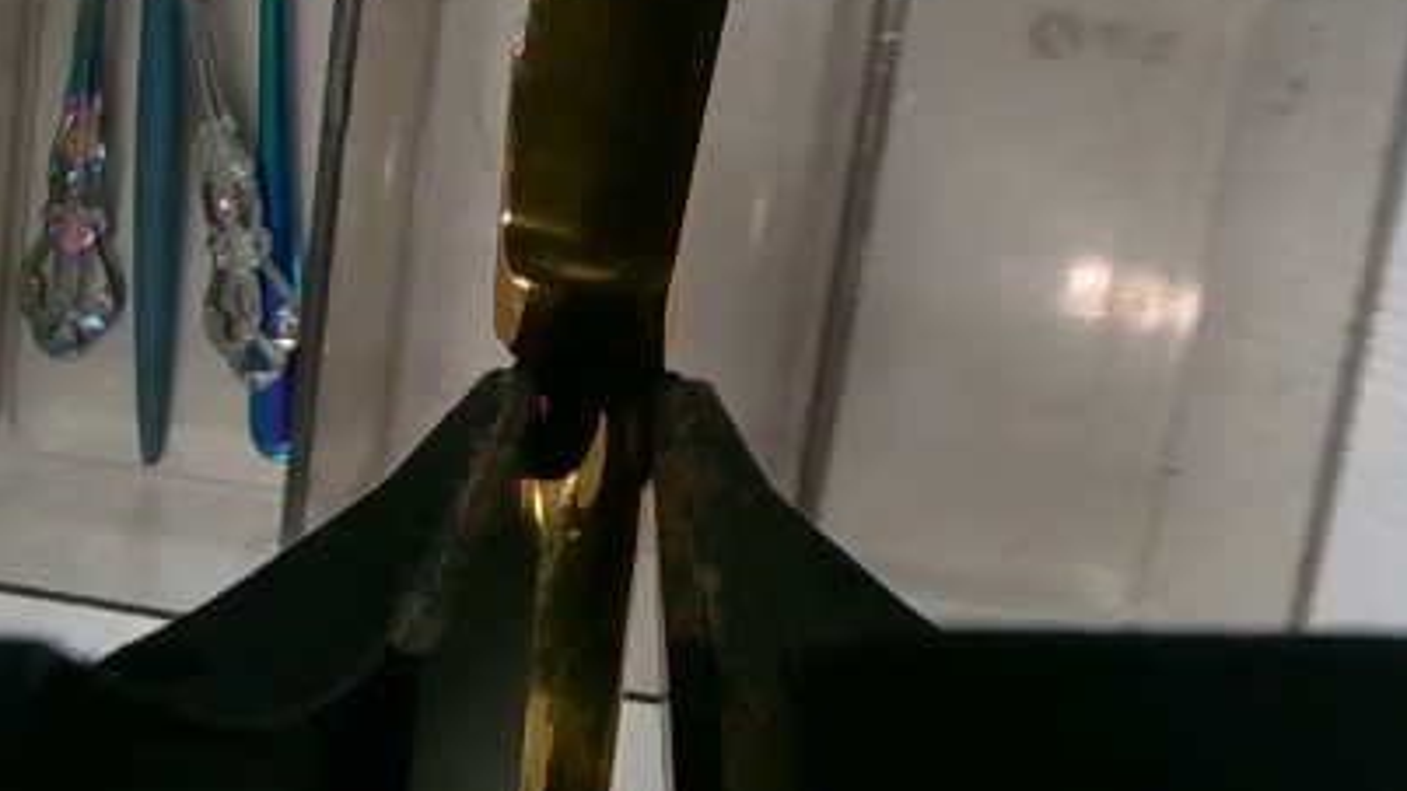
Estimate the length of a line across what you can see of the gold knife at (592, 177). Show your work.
True span ≈ 1.8 cm
Opposite edges: (504, 163), (687, 193)
Apparent span = √((687 - 504)² + (193 - 163)²) = 185 px
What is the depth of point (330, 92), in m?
0.256
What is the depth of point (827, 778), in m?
0.034
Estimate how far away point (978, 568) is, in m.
0.273
